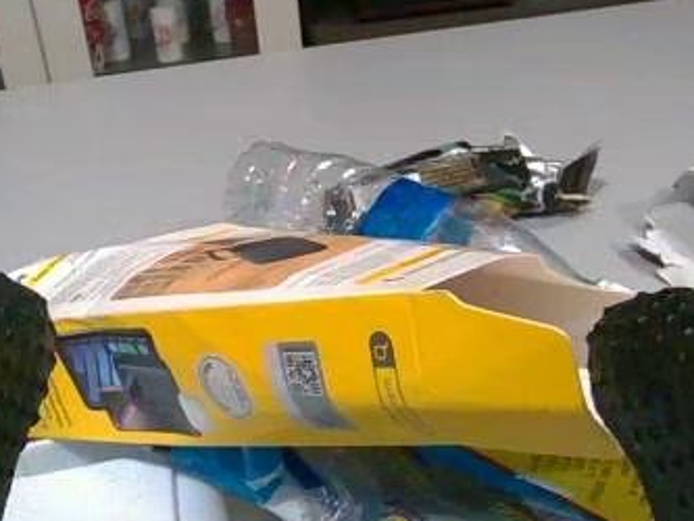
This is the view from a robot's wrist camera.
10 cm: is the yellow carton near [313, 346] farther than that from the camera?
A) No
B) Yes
B) Yes
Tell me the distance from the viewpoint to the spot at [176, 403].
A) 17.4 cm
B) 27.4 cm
A) 17.4 cm
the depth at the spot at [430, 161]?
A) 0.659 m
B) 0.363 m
B) 0.363 m
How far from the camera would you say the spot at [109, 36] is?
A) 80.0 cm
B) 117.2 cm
B) 117.2 cm
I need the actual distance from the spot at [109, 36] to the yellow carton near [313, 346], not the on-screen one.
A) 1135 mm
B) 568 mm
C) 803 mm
A) 1135 mm
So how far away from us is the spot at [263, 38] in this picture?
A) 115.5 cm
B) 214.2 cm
A) 115.5 cm
